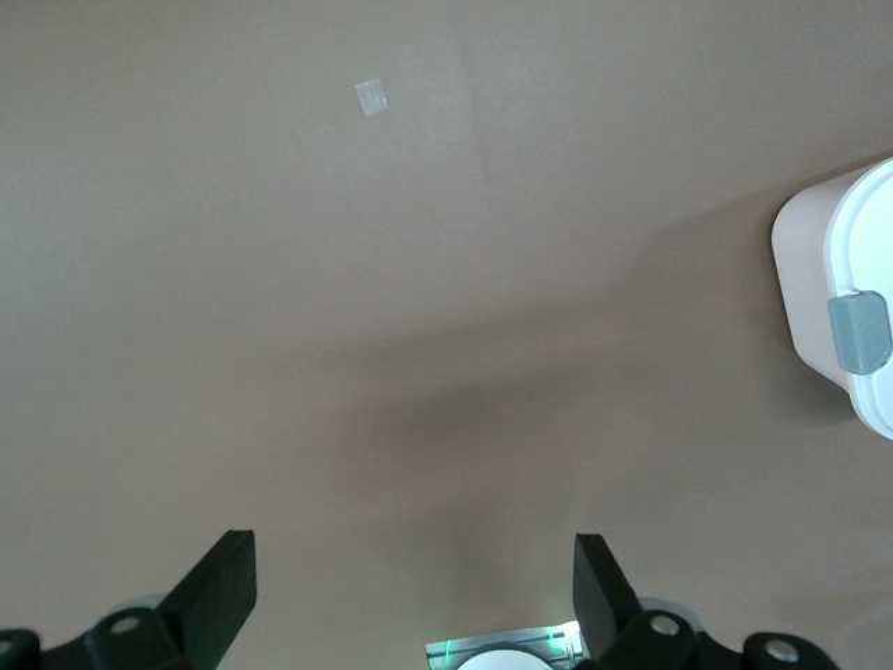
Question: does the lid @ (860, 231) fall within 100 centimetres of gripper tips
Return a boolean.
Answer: True

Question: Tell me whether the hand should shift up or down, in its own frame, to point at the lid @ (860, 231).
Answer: Up

